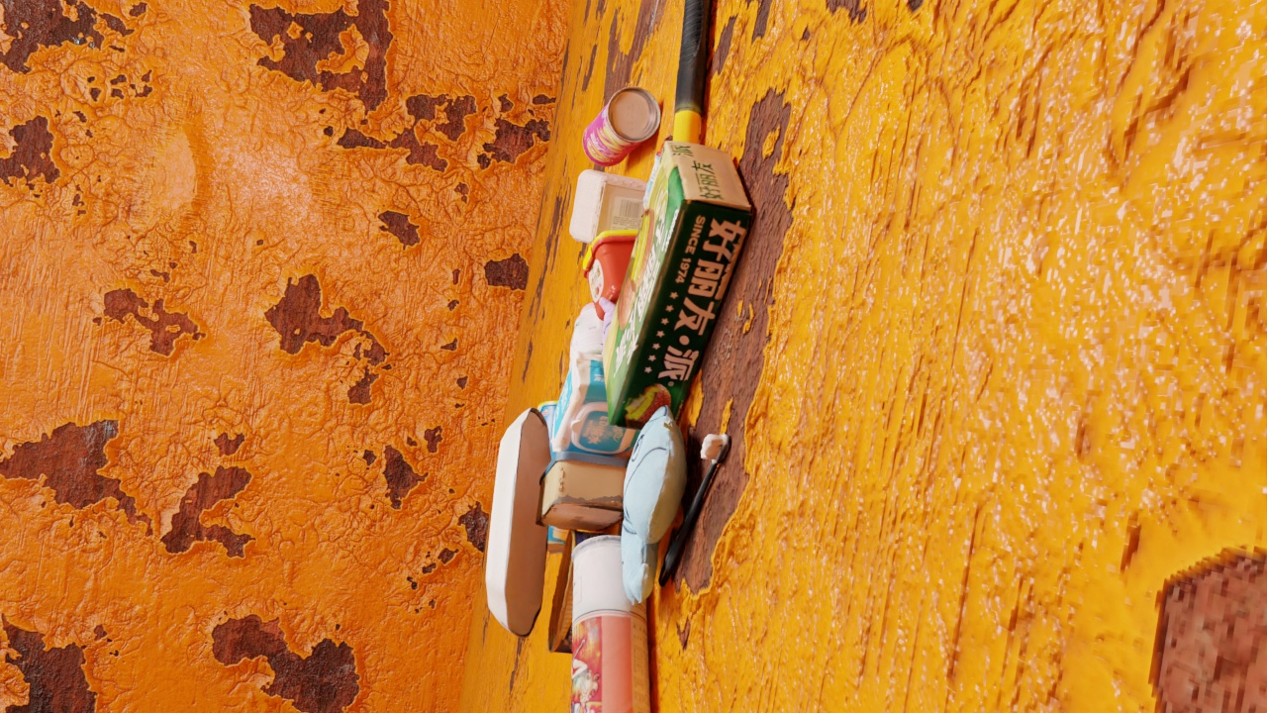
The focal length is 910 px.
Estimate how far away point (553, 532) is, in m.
1.273
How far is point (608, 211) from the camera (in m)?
1.041
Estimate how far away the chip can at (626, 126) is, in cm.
123.0
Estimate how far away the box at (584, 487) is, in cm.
100.9
